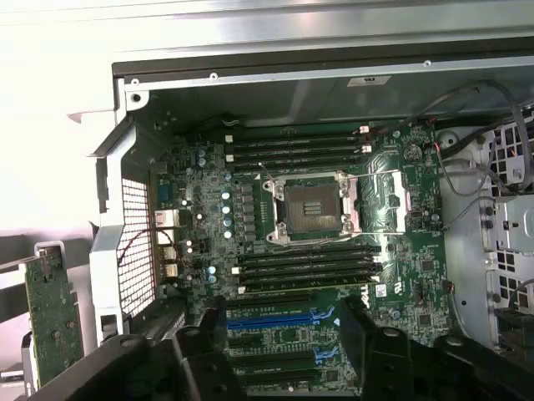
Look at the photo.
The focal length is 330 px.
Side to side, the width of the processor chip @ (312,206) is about 59 millimetres.
